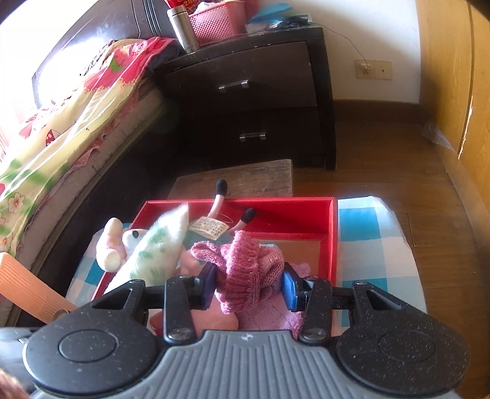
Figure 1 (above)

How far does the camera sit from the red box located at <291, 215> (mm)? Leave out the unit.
274
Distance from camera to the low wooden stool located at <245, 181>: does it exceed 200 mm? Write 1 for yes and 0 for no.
1
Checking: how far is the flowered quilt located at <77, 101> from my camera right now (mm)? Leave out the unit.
531
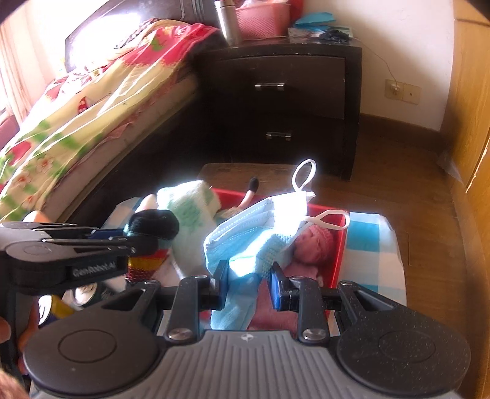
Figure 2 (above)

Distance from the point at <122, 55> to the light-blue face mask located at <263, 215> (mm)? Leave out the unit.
1056
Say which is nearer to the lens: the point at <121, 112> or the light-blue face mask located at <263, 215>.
light-blue face mask located at <263, 215>
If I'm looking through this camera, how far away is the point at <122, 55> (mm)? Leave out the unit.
711
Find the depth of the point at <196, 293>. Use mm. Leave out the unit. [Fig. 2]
80
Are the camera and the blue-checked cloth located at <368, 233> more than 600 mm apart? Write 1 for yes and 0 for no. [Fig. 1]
0
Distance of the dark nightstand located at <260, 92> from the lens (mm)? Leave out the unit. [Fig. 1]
583
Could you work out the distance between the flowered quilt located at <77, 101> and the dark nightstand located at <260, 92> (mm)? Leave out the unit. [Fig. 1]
606
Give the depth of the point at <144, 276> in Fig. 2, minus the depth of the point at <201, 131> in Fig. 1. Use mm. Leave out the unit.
-545
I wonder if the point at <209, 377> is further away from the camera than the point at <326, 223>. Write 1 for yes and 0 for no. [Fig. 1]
0
